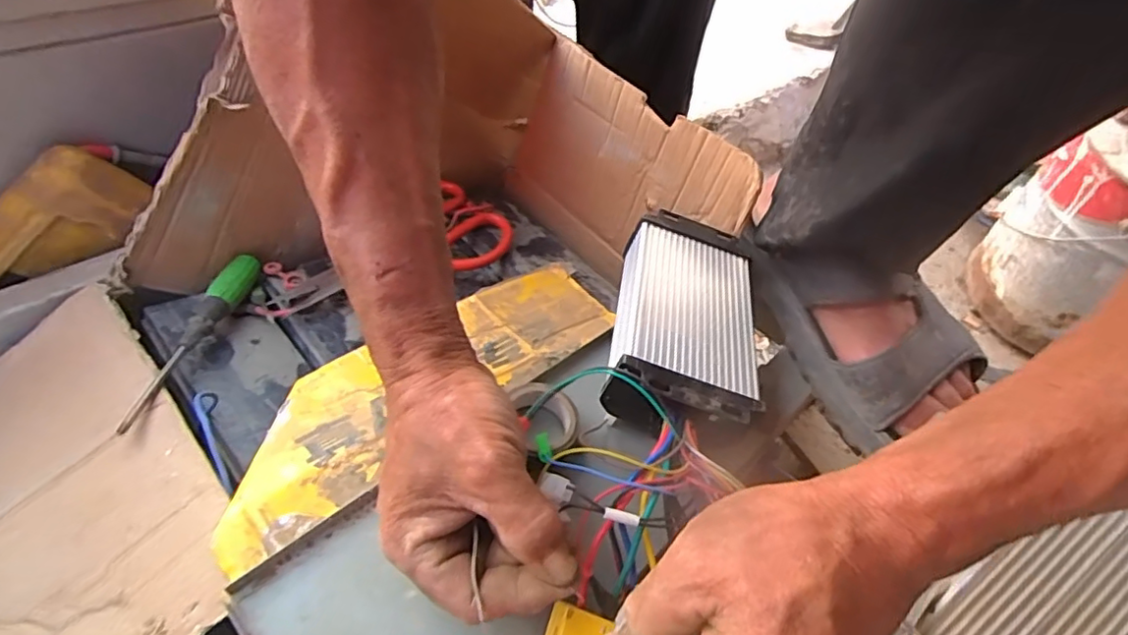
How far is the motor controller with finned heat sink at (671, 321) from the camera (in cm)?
40.1
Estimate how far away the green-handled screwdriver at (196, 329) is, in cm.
40.3
